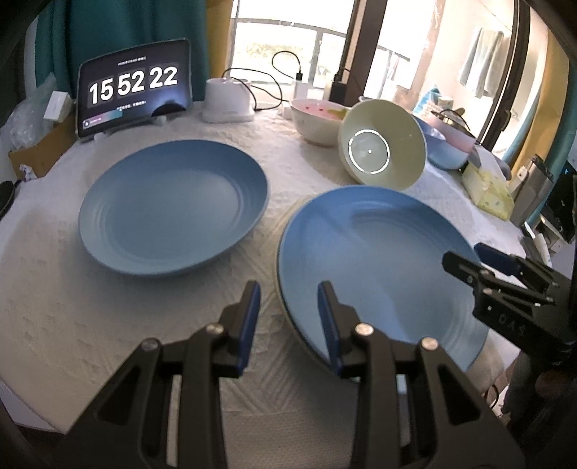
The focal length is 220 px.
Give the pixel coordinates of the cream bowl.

(316, 121)

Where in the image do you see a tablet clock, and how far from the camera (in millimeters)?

(133, 87), 271 mm

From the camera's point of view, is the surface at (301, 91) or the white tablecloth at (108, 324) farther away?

The surface at (301, 91)

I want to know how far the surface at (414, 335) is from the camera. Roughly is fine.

Around 125 mm

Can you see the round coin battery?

No

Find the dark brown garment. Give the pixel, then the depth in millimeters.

The camera can't see the dark brown garment from here.

